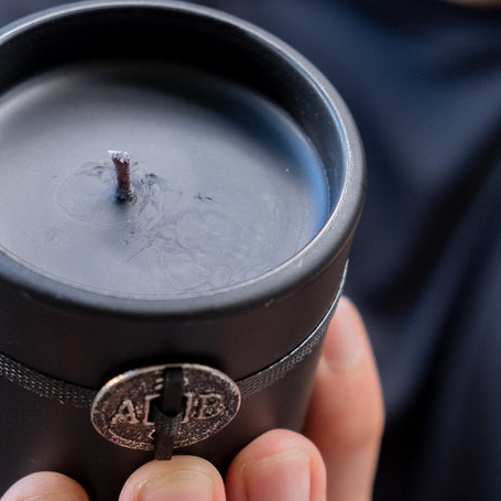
Give the depth of the black candle jar relative to the camera. Answer in centimetres.
23.6 centimeters

What's the depth to the engraved oval medallion? Answer in centimetres.
22.8 centimeters

Quick check: how far is the candle jar rim at 133,20 from the black candle jar at 124,265? Answer in centimetres.
5.2 centimeters

What distance is there between the engraved oval medallion at 145,390 and the surface at 33,219? Answer in centimetres.
3.3 centimeters

Straight-line distance, the surface at 256,67 to the surface at 100,34? Answer in centimetres.
2.7 centimeters

What's the camera depth reading for the candle jar rim? Answer in centimetres.
26.6 centimeters

Is the surface at 100,34 less than 14 centimeters out from the lens?
No

Looking at this photo, would you say the surface at 33,219 is nearer to the camera than the surface at 463,337?
Yes

